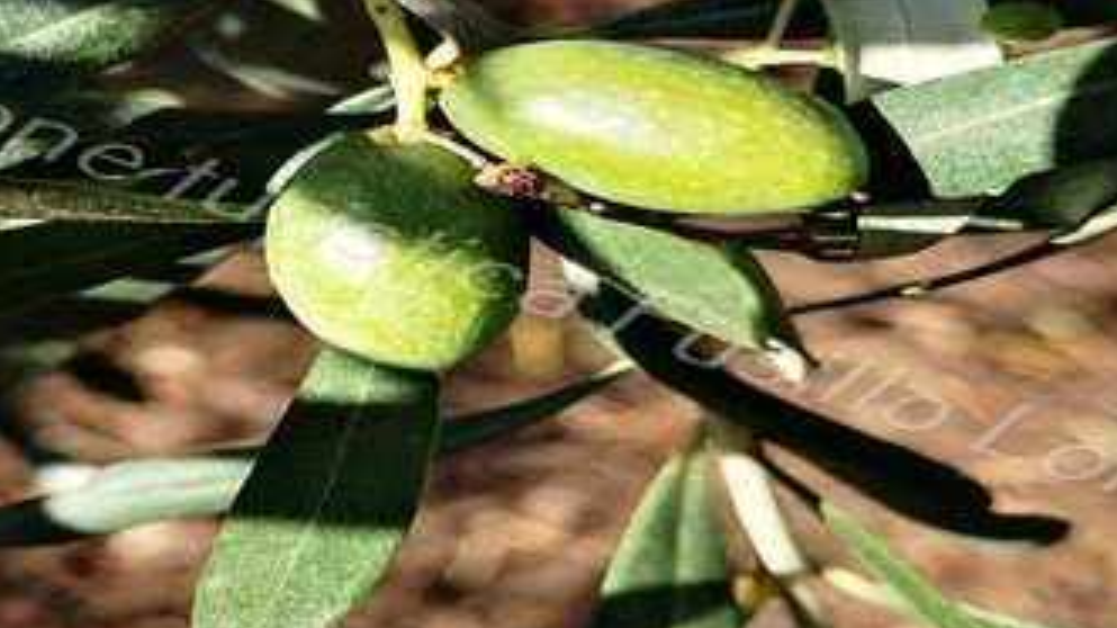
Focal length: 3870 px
In real life, the green olive near (656, 126) is about 2.0 cm long.
Out of the green olive near (656, 126) and the olive leaf near (204, 477), closest to the camera is the green olive.
